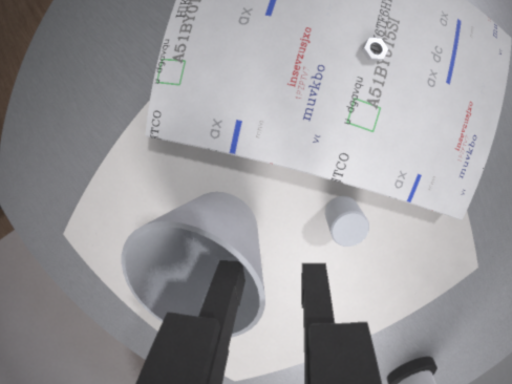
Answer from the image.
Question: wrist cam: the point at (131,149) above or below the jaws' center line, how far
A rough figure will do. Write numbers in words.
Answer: Five centimetres up

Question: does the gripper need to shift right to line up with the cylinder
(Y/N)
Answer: Y

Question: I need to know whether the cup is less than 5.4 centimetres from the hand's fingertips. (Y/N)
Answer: N

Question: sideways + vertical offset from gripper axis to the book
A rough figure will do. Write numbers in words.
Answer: Two centimetres right / nine centimetres up

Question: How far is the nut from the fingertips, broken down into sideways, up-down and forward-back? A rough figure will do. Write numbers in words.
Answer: Six centimetres right / twelve centimetres up / five centimetres forward

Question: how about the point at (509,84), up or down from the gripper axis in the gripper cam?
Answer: Up

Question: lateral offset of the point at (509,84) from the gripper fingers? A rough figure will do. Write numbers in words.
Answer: Twenty-two centimetres right

